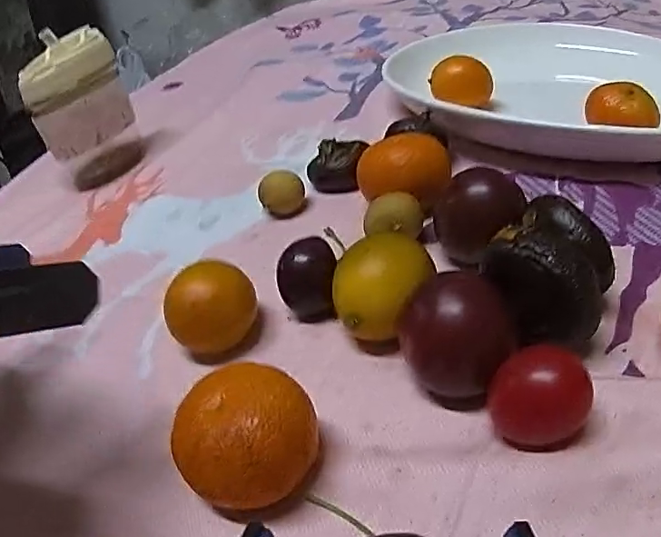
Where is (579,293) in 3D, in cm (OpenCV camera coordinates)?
(7.6, 0.5, 16.0)

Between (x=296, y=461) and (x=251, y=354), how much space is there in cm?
7.3

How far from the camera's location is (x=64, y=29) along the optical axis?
1.47 m

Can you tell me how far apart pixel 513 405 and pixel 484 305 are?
0.03 m

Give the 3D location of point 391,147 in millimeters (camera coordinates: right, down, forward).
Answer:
(28, -59, 267)

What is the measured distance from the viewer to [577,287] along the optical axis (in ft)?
0.53

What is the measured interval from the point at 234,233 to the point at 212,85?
0.32 meters

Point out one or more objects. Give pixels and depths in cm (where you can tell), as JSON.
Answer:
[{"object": "plate", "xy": [574, 94]}, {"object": "red tomato", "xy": [539, 396], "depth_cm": 14.1}, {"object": "big orange", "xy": [244, 435], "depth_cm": 14.4}]

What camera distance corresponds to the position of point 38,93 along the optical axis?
37.8 centimetres

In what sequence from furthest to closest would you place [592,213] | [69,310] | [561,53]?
1. [561,53]
2. [592,213]
3. [69,310]

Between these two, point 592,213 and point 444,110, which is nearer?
point 592,213

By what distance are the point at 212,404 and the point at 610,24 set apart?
1.884 ft

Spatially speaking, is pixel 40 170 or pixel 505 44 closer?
pixel 505 44

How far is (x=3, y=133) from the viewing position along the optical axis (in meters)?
1.78

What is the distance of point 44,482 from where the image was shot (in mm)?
184

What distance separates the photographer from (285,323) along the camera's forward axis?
22.5 cm

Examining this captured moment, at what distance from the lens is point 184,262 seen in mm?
289

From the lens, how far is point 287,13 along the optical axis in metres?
0.81
